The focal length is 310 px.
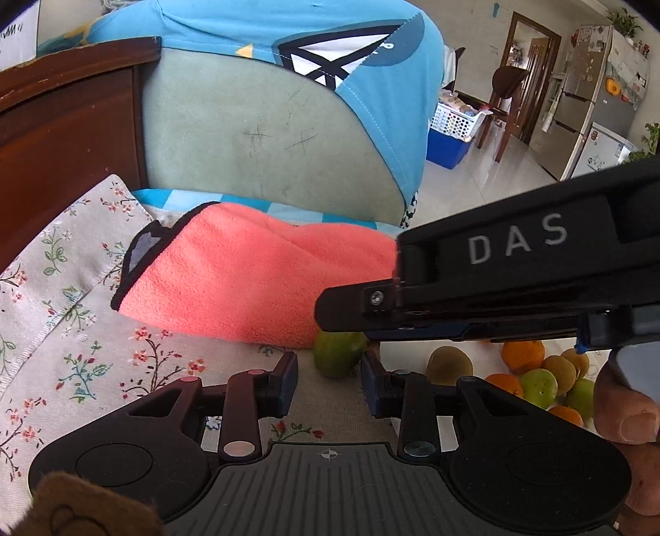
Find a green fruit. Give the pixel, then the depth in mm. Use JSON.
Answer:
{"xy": [336, 354], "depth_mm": 157}

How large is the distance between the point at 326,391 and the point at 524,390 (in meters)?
0.117

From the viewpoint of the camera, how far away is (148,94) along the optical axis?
254 mm

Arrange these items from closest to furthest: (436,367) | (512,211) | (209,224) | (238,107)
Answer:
1. (512,211)
2. (436,367)
3. (209,224)
4. (238,107)

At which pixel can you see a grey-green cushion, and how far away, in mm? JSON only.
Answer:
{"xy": [264, 136], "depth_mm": 280}

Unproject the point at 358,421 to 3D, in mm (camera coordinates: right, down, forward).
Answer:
(15, 72, 152)

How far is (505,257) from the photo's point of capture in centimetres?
5.1

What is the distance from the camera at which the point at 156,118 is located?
0.273 metres

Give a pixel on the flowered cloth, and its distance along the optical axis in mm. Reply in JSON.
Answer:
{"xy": [78, 330], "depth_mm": 156}

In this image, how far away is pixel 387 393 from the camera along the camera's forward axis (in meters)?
0.097

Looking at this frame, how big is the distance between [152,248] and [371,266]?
0.148 metres

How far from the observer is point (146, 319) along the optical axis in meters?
0.155

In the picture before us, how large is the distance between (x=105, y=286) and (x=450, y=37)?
474.8 cm

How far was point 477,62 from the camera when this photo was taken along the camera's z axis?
10.146ft

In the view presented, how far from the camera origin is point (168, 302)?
16.1 centimetres

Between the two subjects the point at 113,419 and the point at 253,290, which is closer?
the point at 113,419

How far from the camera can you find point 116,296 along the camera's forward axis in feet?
0.491

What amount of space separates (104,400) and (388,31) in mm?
339

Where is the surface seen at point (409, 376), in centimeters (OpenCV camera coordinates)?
(2.7, 3.1, 10.0)

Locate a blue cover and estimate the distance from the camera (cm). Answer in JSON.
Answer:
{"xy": [288, 29], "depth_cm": 20.3}

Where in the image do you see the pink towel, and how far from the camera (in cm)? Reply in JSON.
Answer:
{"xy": [247, 280], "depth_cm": 18.3}

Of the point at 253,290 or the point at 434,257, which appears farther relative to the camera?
the point at 253,290
